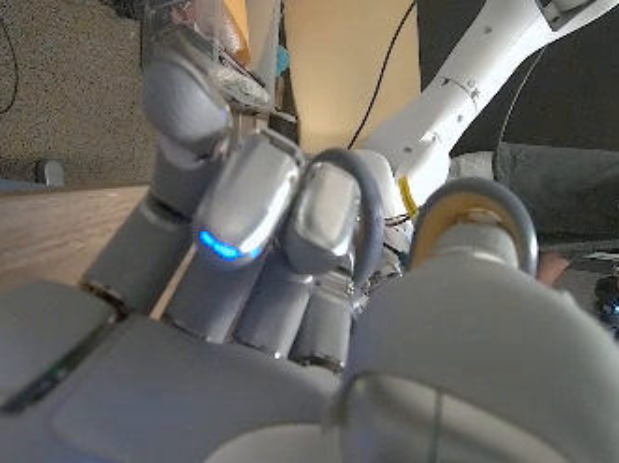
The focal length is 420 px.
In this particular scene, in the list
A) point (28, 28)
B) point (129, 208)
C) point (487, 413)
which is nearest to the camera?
point (487, 413)

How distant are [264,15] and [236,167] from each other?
165.3 cm

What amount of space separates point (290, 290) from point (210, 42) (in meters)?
1.399

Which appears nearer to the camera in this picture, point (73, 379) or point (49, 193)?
point (73, 379)

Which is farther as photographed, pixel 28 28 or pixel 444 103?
pixel 28 28

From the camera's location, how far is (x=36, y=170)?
1.089 m

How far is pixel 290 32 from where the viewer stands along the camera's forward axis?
1955mm

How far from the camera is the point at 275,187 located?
0.284 ft

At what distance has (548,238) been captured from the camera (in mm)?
1600

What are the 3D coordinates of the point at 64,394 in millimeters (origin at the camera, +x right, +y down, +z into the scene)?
(-36, 22, 59)

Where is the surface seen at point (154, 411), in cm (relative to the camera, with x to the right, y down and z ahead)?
(-2.4, 2.5, 6.1)

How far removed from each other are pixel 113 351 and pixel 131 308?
0.058 ft

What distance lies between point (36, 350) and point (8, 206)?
14.2cm

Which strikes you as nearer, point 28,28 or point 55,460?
point 55,460

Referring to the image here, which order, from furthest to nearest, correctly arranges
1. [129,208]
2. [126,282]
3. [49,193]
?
[129,208], [49,193], [126,282]

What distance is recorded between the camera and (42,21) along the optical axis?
41.98 inches

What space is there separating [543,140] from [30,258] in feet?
6.404

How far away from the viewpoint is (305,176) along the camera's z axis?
9.7cm

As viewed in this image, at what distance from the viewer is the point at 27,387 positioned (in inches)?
2.27

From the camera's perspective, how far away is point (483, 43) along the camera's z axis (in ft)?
1.529

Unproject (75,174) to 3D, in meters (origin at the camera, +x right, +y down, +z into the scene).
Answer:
(-0.697, -0.155, 1.207)

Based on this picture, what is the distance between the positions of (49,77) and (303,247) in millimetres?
1293

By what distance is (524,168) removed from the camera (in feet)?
5.123
